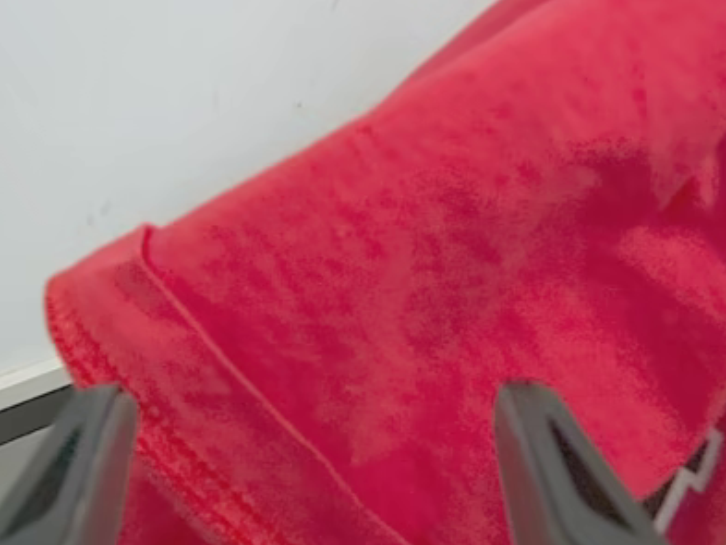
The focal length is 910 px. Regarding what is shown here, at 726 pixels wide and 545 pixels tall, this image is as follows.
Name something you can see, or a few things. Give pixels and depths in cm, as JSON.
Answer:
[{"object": "jersey", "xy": [512, 187], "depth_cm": 12.5}]

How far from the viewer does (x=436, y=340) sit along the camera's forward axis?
5.14 inches

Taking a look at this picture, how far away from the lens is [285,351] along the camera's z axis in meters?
0.125

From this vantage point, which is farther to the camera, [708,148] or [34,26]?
[34,26]

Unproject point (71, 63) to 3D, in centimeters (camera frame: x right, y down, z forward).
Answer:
(-21.3, -15.2, 65.3)

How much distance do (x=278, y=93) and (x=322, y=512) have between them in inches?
27.74

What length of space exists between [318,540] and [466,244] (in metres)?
0.046

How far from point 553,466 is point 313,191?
0.053 metres

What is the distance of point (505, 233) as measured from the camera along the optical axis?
0.128 m

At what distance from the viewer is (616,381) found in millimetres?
136

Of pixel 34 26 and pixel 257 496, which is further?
pixel 34 26

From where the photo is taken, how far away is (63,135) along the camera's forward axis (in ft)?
2.214

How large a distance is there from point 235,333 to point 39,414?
0.705 m

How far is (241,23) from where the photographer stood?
736 mm

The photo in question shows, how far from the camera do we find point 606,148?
0.409ft

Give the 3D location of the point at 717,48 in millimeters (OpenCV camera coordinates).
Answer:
(47, -30, 125)

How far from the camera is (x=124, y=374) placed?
12.1 cm
